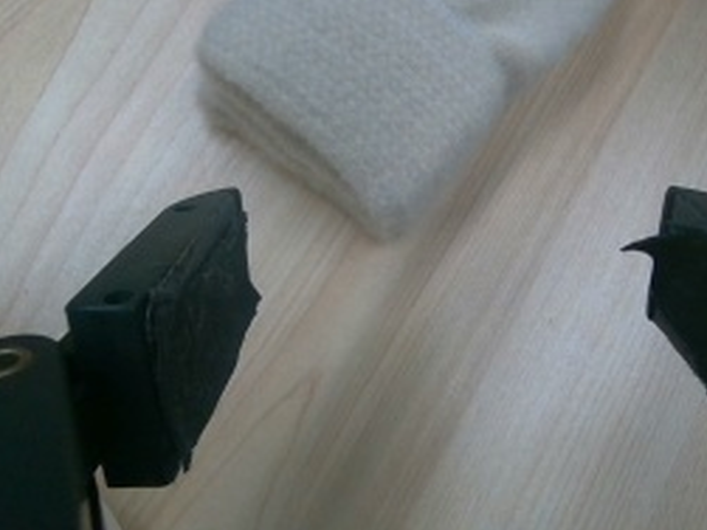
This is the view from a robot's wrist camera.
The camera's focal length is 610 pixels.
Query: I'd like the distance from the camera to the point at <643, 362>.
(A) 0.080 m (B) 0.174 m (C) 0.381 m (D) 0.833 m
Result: B
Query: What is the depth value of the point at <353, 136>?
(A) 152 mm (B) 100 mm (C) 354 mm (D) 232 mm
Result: A
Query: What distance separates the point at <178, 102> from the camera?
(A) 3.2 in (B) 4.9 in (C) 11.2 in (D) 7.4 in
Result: D
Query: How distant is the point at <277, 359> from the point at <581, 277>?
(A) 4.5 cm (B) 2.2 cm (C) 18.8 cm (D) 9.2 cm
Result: D
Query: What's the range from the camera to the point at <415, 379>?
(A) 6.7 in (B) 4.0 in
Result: A
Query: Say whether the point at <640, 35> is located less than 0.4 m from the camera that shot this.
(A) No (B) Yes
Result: B
